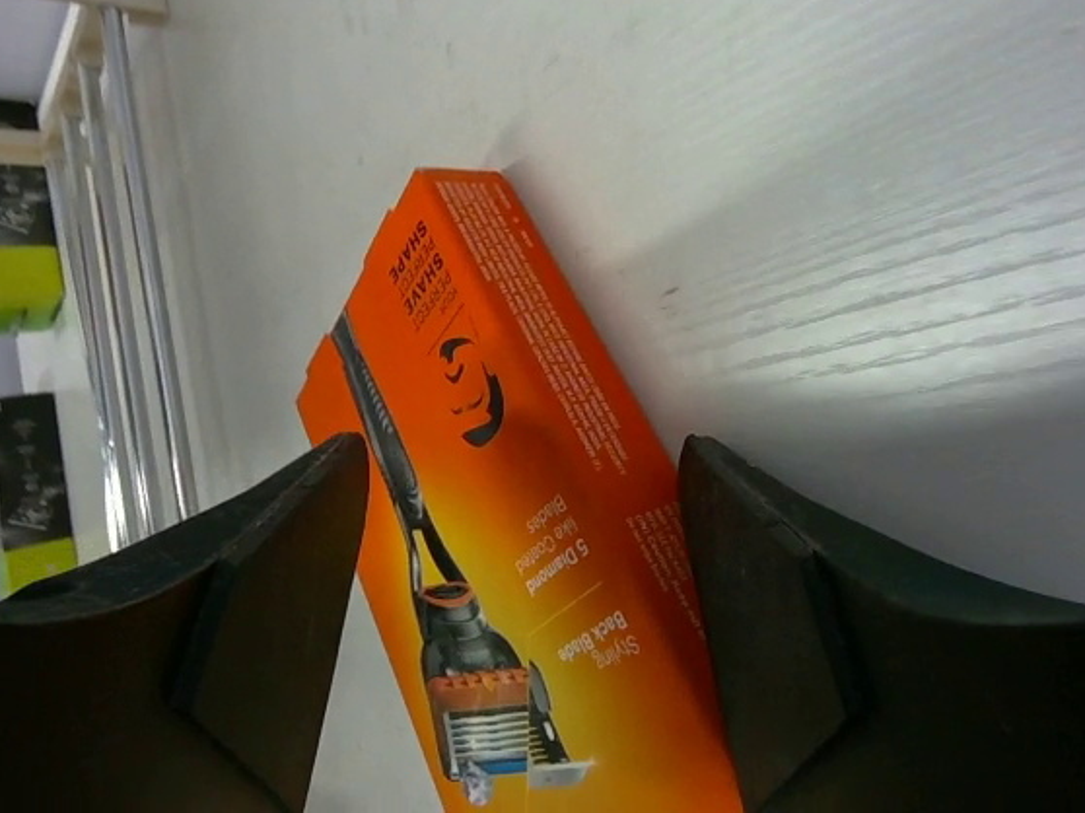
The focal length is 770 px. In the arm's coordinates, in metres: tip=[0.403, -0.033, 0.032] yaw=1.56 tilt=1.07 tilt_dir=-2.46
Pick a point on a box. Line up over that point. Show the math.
Box: pixel (525, 580)
Spot straight below the gripper: (518, 438)
Error right in the image ≈ 0.003 m
Error up in the image ≈ -0.029 m
Image right, in the arm's axes = (cos(yaw), sin(yaw)) = (cos(1.56), sin(1.56)) = (0.011, 1.000)
Image up, in the arm's axes = (-sin(yaw), cos(yaw)) = (-1.000, 0.011)
Move = error right * image right + error up * image up = 0.003 * (0.011, 1.000) + (-0.029) * (-1.000, 0.011) = (0.029, 0.003) m
Target = tip + move = (0.403, -0.033) + (0.029, 0.003) = (0.432, -0.030) m
Length of the move = sqrt(0.029^2 + 0.003^2) = 0.029 m
Lined up to begin with (within 0.02 m)? 0.029 >= 0.02, so no
